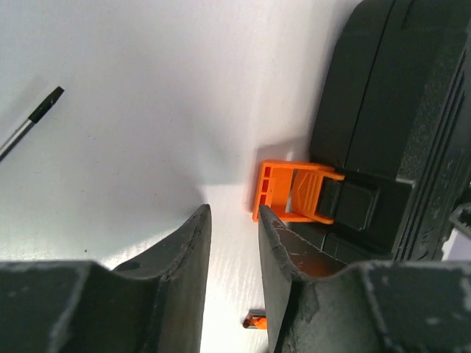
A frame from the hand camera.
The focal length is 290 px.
How far in front of the tool tip does the black tool case at (x=393, y=124) sit along the tool axis, ignoring sideways offset? Use cm. Digits only.
Answer: 3.7
For alignment with the black tool case at (x=393, y=124), is a rightward move of the end effector required?
Answer: yes
How far is the orange latch at (x=277, y=187) beyond where the jaws currently end, along the gripper axis? Use cm. Digits only.
Answer: 2.6
Sighting down the gripper, is the orange latch at (x=277, y=187) within 4 cm of that line?
Answer: yes
